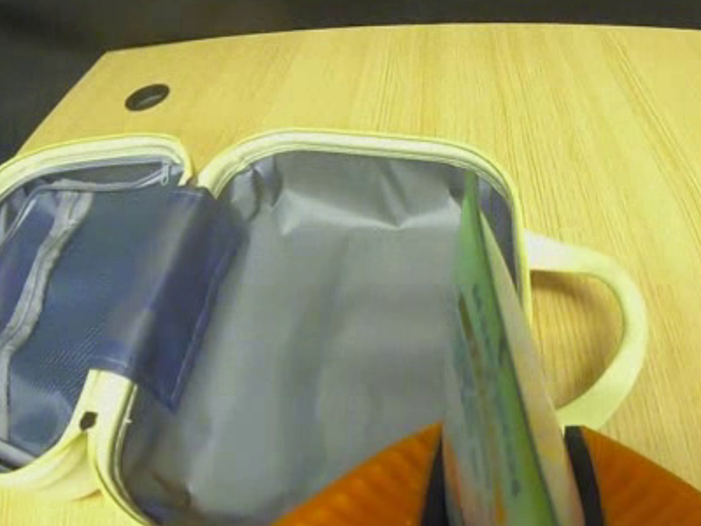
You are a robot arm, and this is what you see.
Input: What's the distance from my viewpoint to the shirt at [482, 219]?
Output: I don't see any shirt in this image.
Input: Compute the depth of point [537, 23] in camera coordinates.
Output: 60.8 centimeters
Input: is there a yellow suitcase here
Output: Yes
